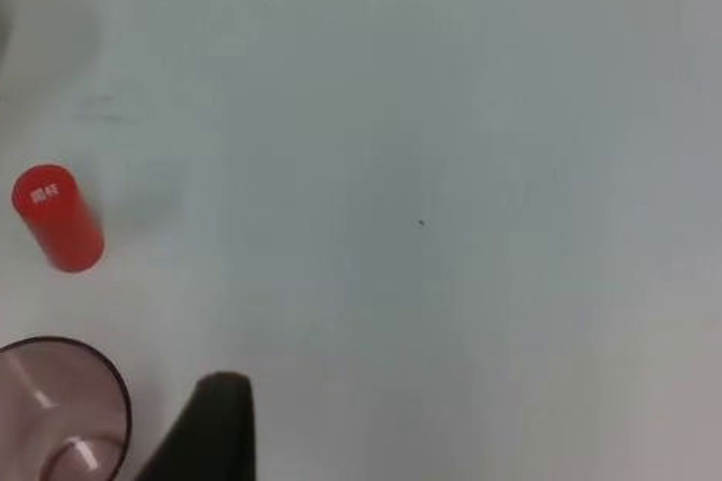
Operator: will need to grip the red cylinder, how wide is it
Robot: approx. 1.1 inches
